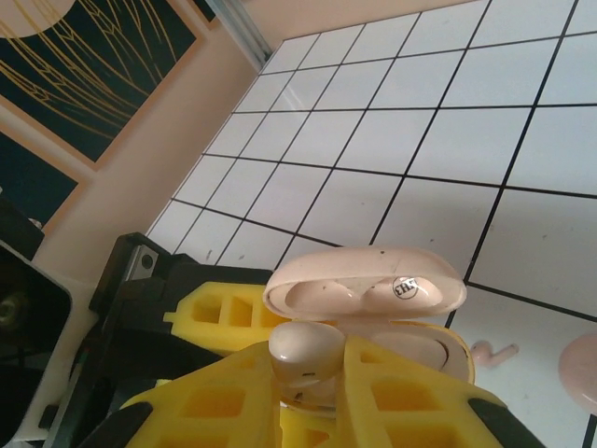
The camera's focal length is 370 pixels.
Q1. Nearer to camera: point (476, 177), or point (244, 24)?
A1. Point (476, 177)

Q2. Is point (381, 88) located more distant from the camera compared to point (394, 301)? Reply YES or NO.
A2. YES

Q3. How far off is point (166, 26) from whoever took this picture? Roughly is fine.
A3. Roughly 26 in

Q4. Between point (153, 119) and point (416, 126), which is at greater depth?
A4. Point (153, 119)

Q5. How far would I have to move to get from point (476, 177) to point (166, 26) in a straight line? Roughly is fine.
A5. Roughly 24 in

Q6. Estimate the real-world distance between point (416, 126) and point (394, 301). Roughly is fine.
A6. Roughly 15 in

